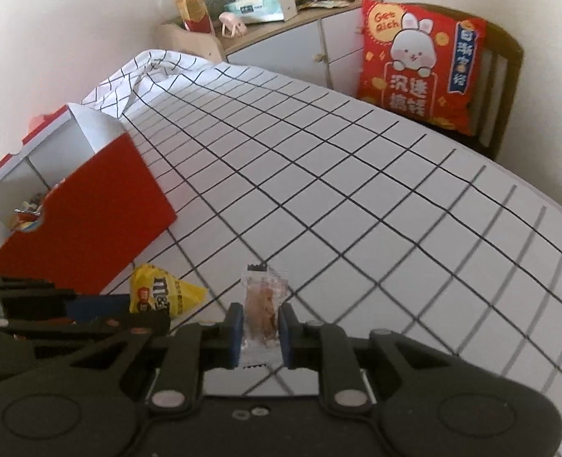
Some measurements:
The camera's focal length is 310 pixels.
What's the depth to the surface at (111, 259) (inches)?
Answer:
9.9 inches
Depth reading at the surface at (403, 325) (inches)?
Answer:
7.4 inches
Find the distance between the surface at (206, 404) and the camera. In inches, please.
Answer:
2.1 inches
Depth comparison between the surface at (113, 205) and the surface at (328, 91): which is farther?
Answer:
the surface at (328, 91)
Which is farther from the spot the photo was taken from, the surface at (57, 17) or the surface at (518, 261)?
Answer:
the surface at (57, 17)
